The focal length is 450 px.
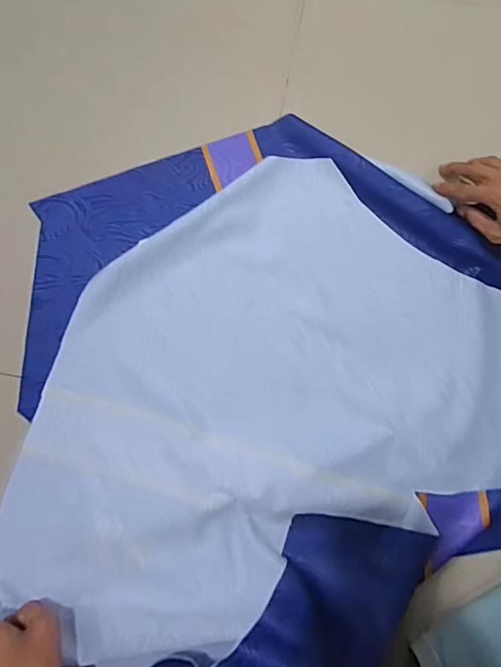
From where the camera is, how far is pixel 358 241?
523mm

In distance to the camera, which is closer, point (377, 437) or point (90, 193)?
point (377, 437)

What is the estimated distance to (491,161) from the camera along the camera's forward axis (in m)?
0.466

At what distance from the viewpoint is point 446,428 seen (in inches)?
19.74

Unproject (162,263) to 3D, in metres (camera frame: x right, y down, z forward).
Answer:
(-0.101, -0.091, 0.541)

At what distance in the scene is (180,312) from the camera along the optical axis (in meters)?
0.541

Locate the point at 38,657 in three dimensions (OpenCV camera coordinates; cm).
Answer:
(-16.7, 25.0, 46.6)

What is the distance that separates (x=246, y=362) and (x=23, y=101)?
840mm

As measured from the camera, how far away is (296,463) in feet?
1.666

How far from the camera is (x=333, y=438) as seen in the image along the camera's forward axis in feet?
1.668

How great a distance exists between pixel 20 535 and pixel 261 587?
243 millimetres

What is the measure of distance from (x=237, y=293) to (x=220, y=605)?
0.972 ft

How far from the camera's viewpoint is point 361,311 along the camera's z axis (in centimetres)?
52.1

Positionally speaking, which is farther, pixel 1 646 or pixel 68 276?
pixel 68 276

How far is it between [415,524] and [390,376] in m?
0.146

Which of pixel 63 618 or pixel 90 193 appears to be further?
pixel 90 193

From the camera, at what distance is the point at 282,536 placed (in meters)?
0.524

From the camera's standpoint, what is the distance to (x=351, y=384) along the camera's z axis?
0.516 meters

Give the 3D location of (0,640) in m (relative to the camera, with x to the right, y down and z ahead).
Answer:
(-0.201, 0.239, 0.471)

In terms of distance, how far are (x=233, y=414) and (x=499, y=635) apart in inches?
12.37

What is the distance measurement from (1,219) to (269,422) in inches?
27.78
